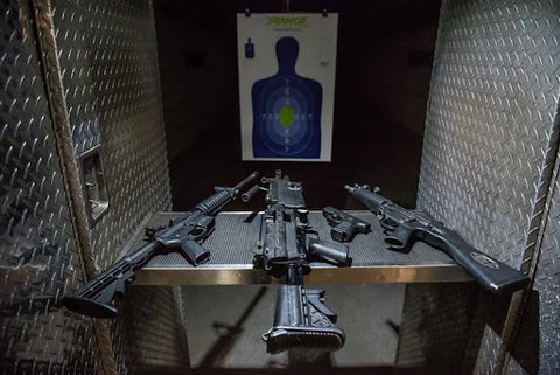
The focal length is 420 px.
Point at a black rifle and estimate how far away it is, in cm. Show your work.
Pixel: (156, 244)
Edge pixels: (72, 310), (254, 176)
Apparent size = sqrt((254 - 72)^2 + (310 - 176)^2) = 226 px
Real size: about 62.1 cm
Distance from the camera = focal length * real size / apparent size = 420 * 62.1 / 226 = 115.4 cm
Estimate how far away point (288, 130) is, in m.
1.61
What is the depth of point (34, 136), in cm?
88.6
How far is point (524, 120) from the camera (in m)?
1.05
